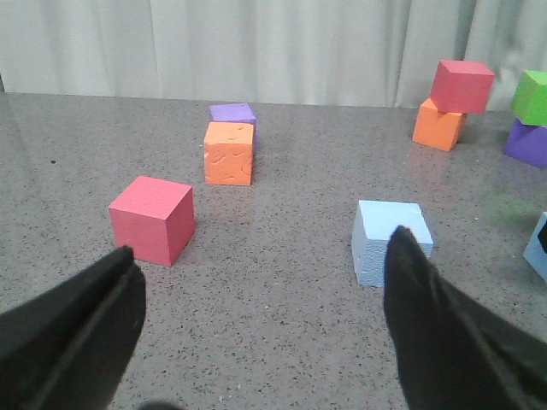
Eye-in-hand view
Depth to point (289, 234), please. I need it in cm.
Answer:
Roughly 47.2cm from the viewpoint.
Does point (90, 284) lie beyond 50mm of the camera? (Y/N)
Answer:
Y
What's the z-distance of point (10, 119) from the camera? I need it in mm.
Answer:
The camera is 696mm from point (10, 119).
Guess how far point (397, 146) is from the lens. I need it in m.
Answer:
It's 0.661m away.
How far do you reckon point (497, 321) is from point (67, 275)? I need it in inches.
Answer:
I'd say 16.3in.
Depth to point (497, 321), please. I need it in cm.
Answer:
Around 7.7cm.
